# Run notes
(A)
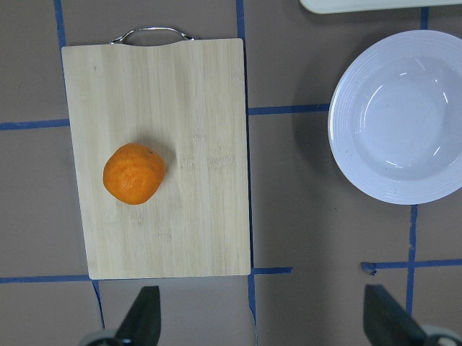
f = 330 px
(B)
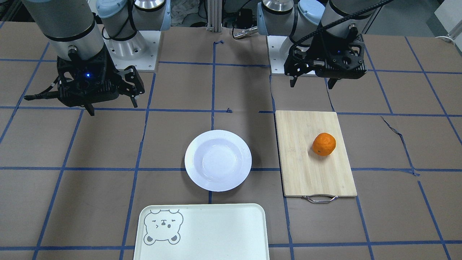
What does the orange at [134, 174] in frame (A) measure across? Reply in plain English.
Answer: The real-world width of the orange at [134, 174] in frame (A) is close to 0.071 metres.
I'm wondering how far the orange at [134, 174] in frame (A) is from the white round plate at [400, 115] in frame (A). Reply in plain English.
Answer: Taking depth into account, the white round plate at [400, 115] in frame (A) and the orange at [134, 174] in frame (A) are 0.362 metres apart.
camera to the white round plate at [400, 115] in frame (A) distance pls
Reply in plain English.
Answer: The white round plate at [400, 115] in frame (A) sits 0.457 metres from the camera.
